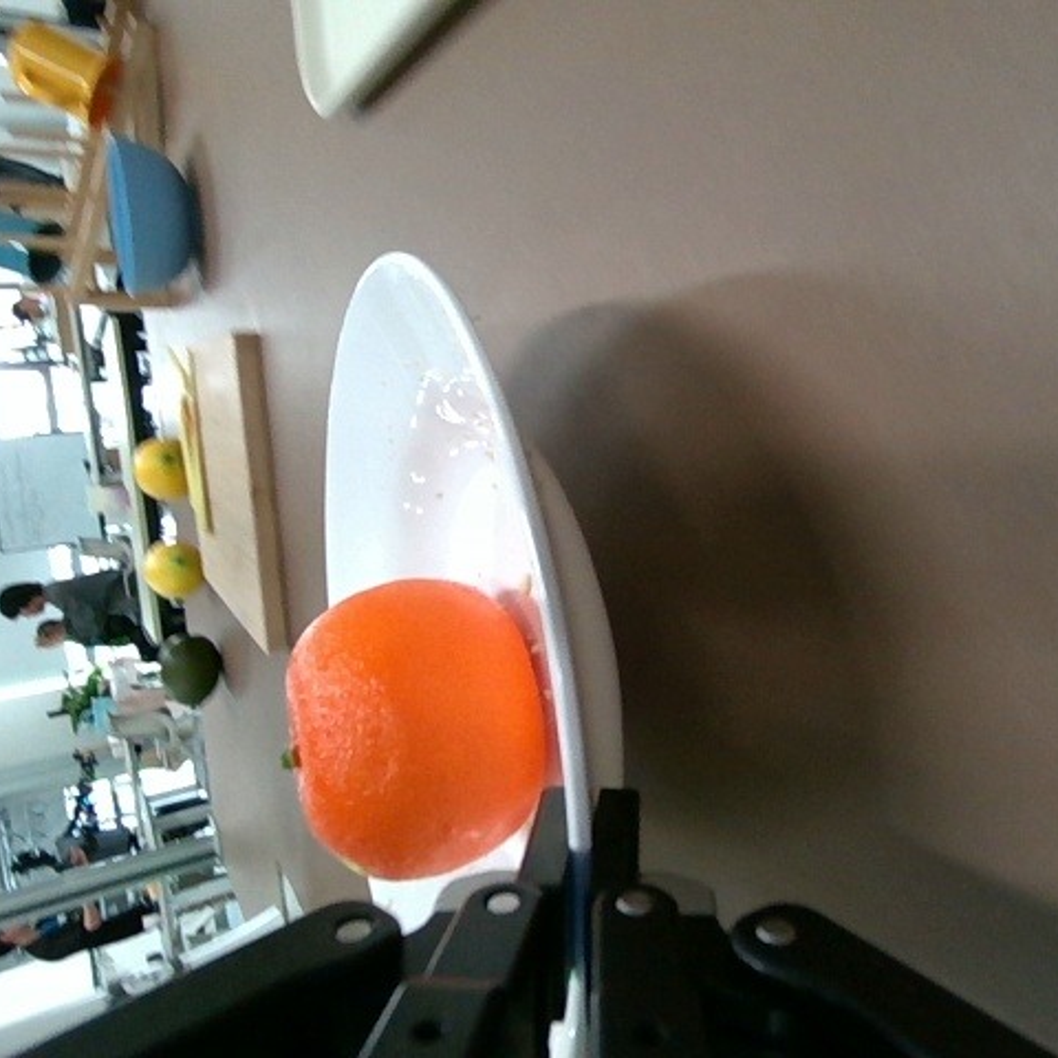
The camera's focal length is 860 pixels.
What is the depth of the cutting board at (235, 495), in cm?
68.8
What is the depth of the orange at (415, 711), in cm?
19.4
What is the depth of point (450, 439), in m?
0.247
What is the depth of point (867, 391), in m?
0.160
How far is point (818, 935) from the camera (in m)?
0.109
